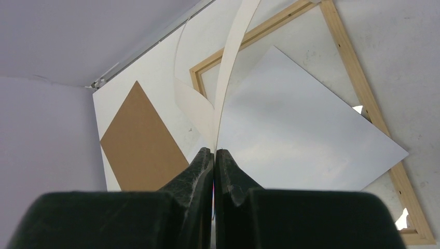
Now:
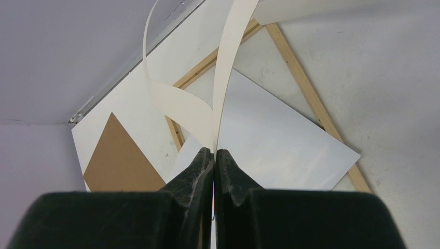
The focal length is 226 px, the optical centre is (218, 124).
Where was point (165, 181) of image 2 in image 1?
[186, 156]
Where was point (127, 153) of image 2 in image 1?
[148, 124]
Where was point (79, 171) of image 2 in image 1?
[96, 137]
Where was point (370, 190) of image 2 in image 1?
[413, 192]
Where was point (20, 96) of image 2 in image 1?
[48, 53]
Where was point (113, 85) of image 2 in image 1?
[141, 53]
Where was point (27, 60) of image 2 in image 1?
[61, 14]
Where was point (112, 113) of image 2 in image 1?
[137, 82]
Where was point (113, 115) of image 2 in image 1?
[138, 83]
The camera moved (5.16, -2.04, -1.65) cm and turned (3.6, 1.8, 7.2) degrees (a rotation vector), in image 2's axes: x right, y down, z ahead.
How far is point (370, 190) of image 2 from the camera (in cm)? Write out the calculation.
Match in image 1: (413, 192)
Lens distortion: small
Corrected for the turn = (413, 192) rotated by (-3.6, -1.8, -7.2) degrees = (412, 181)
Shift in x = 412 - 370 = 42 px
Pixels from centre = 412 - 218 = 194 px
Depth = (focal length × move right - pixels from centre × move ahead) / shift = (226 × 5.16 - 194 × (-1.65)) / 42 = (1166.16 - (-320.1)) / 42 = 1486.26 / 42 = 35.4 cm
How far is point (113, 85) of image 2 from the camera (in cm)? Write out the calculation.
Match in image 1: (141, 53)
Lens distortion: small
Corrected for the turn = (141, 53) rotated by (-3.6, -1.8, -7.2) degrees = (127, 78)
Shift in x = 127 - 113 = 14 px
Pixels from centre = 127 - 218 = -91 px
Depth = (focal length × move right - pixels from centre × move ahead) / shift = (226 × 5.16 - (-91) × (-1.65)) / 14 = (1166.16 - 150.15) / 14 = 1016.01 / 14 = 72.6 cm
